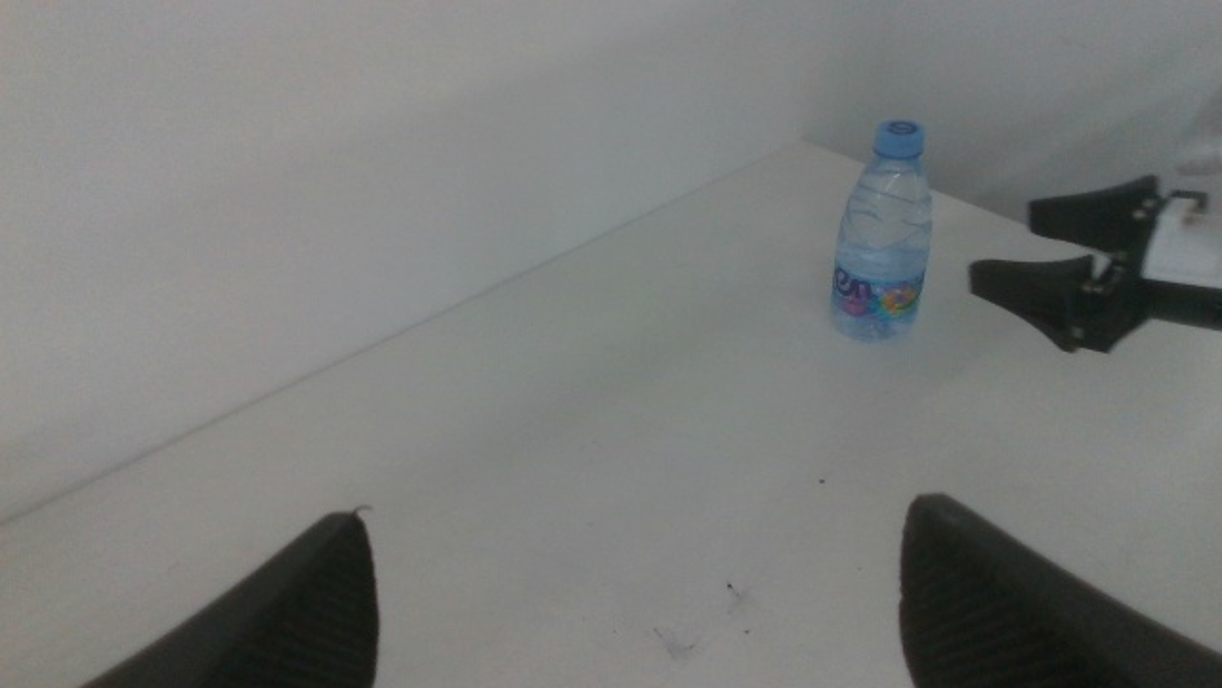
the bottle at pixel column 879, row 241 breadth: 62mm
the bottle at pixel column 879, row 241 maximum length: 165mm
